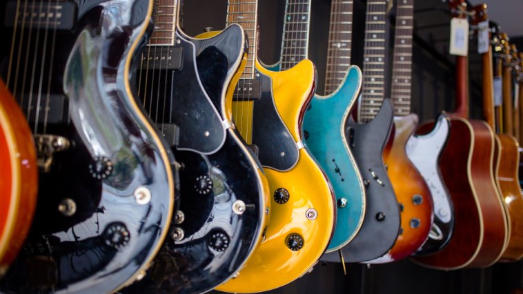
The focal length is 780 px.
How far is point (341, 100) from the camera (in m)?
1.645
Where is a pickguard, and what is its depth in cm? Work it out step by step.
Pixel: (272, 131)
Edges: (257, 70), (281, 170)
Size in pixels = √((281 − 257)² + (170 − 70)²) = 103 px
Actual size ≈ 19.3 cm
Depth = focal length × actual size / size in pixels = 780 × 19.3 / 103 = 146.2 cm
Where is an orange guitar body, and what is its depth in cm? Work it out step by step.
Pixel: (407, 192)
Edges: (401, 116), (411, 253)
Size in pixels = √((411 − 401)² + (253 − 116)²) = 137 px
Actual size ≈ 32.6 cm
Depth = focal length × actual size / size in pixels = 780 × 32.6 / 137 = 185.6 cm
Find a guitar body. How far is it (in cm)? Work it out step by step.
Pixel: (290, 174)
Edges: (284, 283), (286, 70)
Size in pixels = √((286 − 284)² + (283 − 70)²) = 213 px
Actual size ≈ 39.1 cm
Depth = focal length × actual size / size in pixels = 780 × 39.1 / 213 = 143.2 cm
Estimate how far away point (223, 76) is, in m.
1.319
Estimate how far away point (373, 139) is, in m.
1.730
